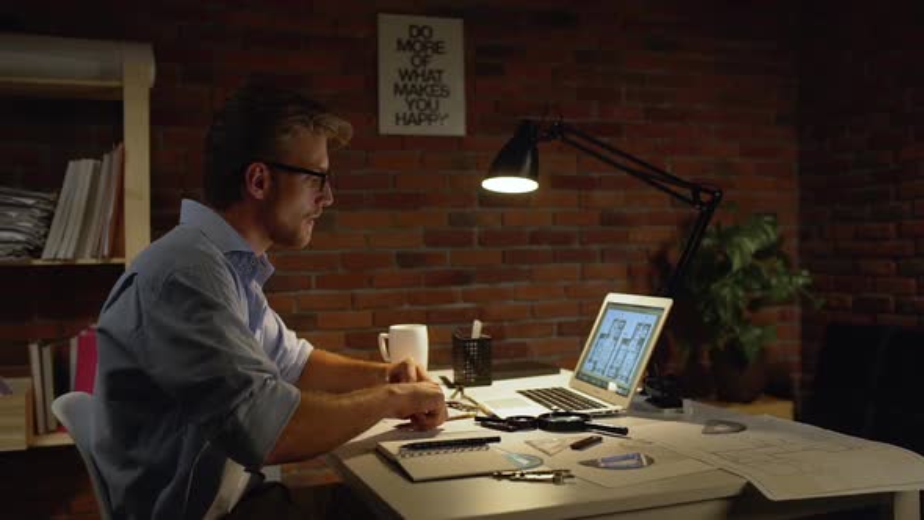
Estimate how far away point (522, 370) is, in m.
2.613
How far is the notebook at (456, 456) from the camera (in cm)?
144.0
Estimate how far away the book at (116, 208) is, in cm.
247.7
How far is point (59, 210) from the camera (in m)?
2.445
